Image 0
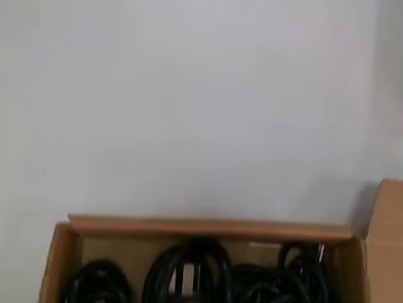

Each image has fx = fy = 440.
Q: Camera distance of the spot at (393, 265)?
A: ~27.2 centimetres
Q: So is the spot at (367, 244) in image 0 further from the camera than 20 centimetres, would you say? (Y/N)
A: Y
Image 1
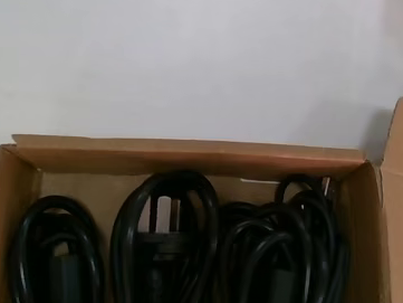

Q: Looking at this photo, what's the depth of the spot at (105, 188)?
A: ~25.3 centimetres
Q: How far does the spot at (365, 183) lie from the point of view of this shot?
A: ~22.3 centimetres
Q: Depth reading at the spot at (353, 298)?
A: ~22.4 centimetres
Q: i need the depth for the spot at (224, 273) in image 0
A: ~27.1 centimetres
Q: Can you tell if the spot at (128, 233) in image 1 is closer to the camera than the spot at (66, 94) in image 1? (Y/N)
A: Y
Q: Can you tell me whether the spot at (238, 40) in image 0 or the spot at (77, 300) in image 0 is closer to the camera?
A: the spot at (77, 300) in image 0
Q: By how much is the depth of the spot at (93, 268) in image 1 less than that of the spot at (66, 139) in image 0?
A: 10.4 centimetres
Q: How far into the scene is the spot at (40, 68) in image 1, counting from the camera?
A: ~27.3 centimetres
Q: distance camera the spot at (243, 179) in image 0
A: ~32.5 centimetres
